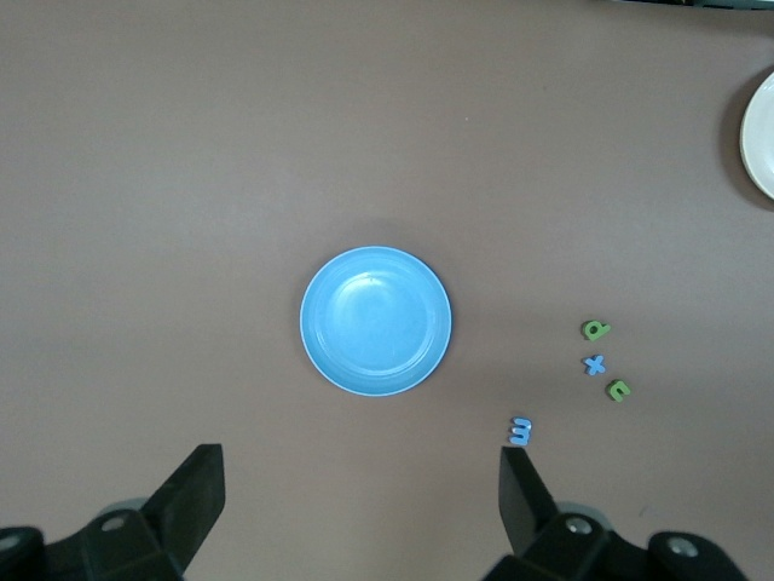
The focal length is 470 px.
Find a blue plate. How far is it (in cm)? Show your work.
Location: (375, 308)
Endpoints: (300, 321), (450, 321)
Apparent size = 450 - 300 = 150 px
Real size ~ 19.9 cm
Depth = focal length * real size / apparent size = 470 * 19.9 / 150 = 62.4 cm
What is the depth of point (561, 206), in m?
0.63
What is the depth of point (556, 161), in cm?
62.6
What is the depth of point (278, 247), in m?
0.64
